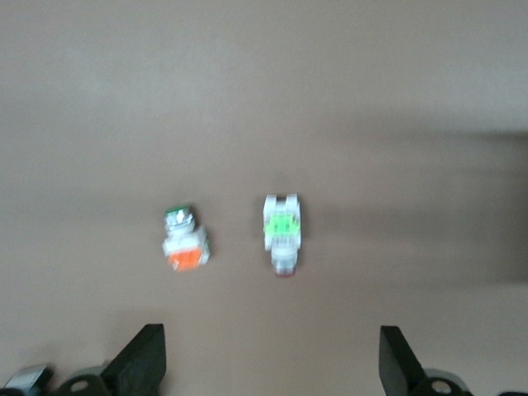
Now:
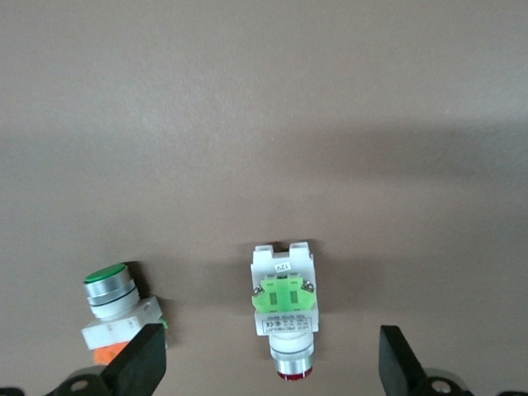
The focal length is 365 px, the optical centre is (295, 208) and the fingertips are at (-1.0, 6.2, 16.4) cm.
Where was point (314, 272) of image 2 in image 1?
[299, 213]
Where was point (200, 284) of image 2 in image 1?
[232, 218]
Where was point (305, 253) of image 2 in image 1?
[295, 201]
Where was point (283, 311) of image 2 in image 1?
[281, 236]
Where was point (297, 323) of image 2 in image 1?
[288, 243]
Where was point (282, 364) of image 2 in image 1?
[278, 268]
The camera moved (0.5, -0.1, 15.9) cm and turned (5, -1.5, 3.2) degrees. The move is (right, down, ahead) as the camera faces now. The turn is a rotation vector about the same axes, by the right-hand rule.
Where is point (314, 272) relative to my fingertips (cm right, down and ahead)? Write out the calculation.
In image 1: (299, 213)
Lens distortion: small
Without the rotation = (299, 213) rotated by (-5, 1.5, -3.2) degrees = (310, 244)
Parallax in y = 244 − 272 = -28 px
Pixels from centre = 244 − 208 = 36 px
Depth = (focal length × move down − pixels from centre × move ahead) / parallax = (365 × (-0.1) − 36 × 15.9) / (-28) = (-36.5 − 572.4) / (-28) = -608.9 / (-28) = 21.7 cm
Right of the camera = (x − centre x) × depth / focal length = (314 − 295) × 21.7 / 365 = 1.1 cm
Down from the camera = (y − centre y) × depth / focal length = (272 − 208) × 21.7 / 365 = 3.8 cm
From the fingertips = (right, down, depth) − fingertips = (1.1, 3.8, 21.7) − (-1.0, 6.2, 16.4) = (2.1, -2.4, 5.3) cm
If I closed now, would that point be between the fingertips? no
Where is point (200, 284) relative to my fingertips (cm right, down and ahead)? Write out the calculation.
In image 1: (232, 218)
Lens distortion: small
Without the rotation = (232, 218) rotated by (-5, 1.5, -3.2) degrees = (243, 253)
Parallax in x = 243 − 200 = 43 px
Pixels from centre = 243 − 295 = -52 px
Depth = (focal length × move right − pixels from centre × move ahead) / parallax = (365 × 0.5 − (-52) × 15.9) / 43 = (182.5 − (-826.8)) / 43 = 1009.3 / 43 = 23.5 cm
Right of the camera = (x − centre x) × depth / focal length = (200 − 295) × 23.5 / 365 = -6.1 cm
Down from the camera = (y − centre y) × depth / focal length = (284 − 208) × 23.5 / 365 = 4.9 cm
From the fingertips = (right, down, depth) − fingertips = (-6.1, 4.9, 23.5) − (-1.0, 6.2, 16.4) = (-5.1, -1.3, 7.1) cm
If I closed now, would that point be between the fingertips? no
